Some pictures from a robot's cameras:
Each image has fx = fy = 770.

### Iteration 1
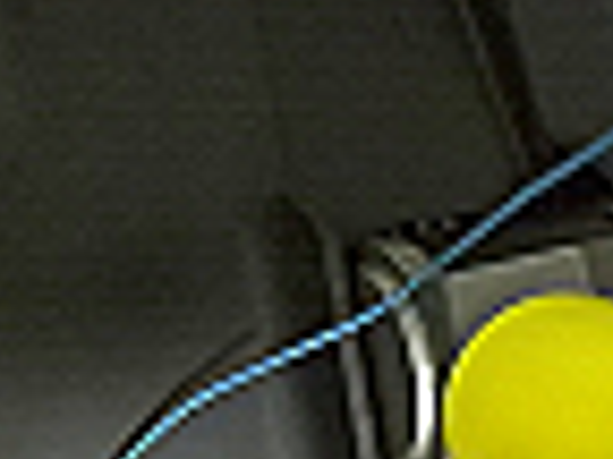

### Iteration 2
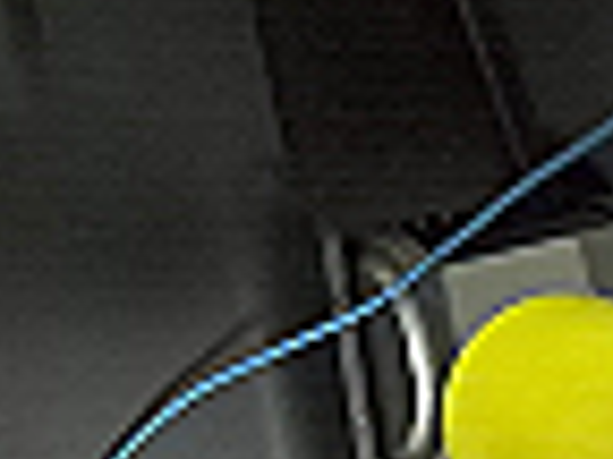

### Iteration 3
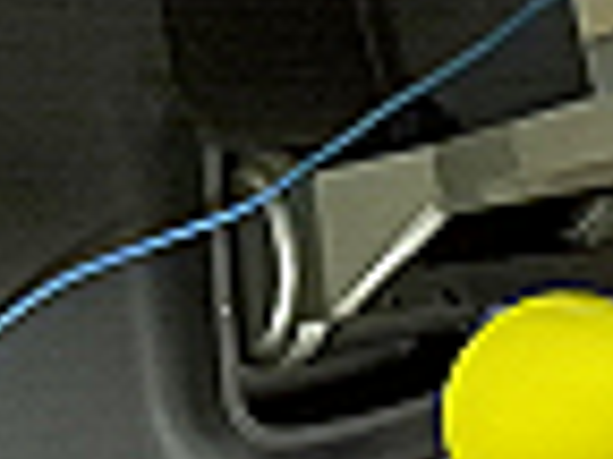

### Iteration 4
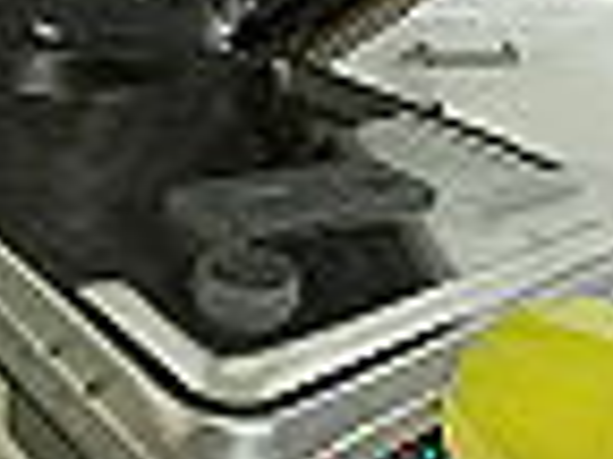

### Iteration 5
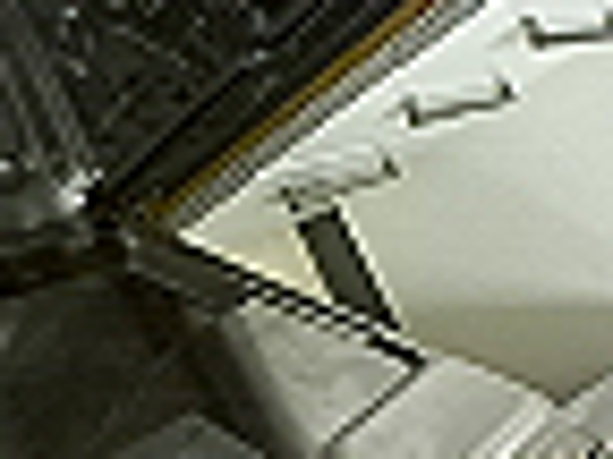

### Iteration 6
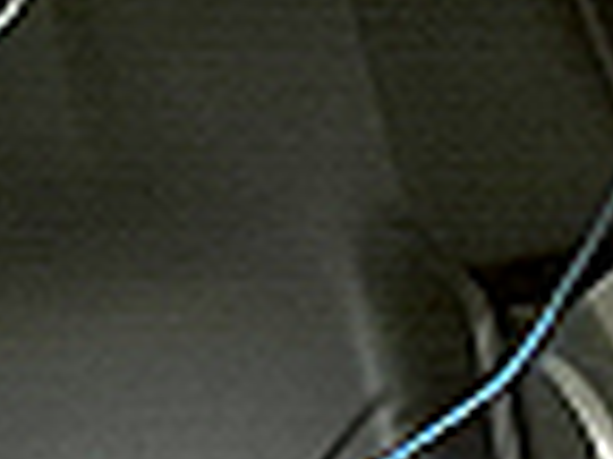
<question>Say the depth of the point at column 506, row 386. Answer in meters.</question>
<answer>0.306m</answer>
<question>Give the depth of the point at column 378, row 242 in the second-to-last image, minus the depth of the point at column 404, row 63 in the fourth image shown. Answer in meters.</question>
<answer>0.269m</answer>
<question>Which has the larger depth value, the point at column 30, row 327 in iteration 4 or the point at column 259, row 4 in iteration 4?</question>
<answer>the point at column 259, row 4 in iteration 4</answer>
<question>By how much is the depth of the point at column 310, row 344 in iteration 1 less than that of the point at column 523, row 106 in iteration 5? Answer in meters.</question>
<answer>0.781m</answer>
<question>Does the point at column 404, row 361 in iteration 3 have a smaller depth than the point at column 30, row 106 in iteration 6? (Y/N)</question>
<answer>N</answer>
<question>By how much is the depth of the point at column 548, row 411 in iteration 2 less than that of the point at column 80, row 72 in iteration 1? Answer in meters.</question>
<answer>0.286m</answer>
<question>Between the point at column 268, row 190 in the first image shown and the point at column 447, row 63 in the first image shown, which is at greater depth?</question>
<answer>the point at column 447, row 63 in the first image shown</answer>
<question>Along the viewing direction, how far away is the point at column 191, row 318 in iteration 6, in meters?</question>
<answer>0.325m</answer>
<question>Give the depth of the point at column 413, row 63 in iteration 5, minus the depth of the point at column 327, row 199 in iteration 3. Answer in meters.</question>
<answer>0.363m</answer>
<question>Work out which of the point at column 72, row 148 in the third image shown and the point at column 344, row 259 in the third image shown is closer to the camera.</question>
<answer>the point at column 344, row 259 in the third image shown</answer>
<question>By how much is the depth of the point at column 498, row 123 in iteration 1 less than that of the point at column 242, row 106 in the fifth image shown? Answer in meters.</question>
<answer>0.301m</answer>
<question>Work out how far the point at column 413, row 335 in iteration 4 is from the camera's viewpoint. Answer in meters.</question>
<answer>0.407m</answer>
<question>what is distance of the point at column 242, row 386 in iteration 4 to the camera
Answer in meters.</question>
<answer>0.349m</answer>
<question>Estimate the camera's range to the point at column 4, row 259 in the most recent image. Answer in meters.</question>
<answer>0.311m</answer>
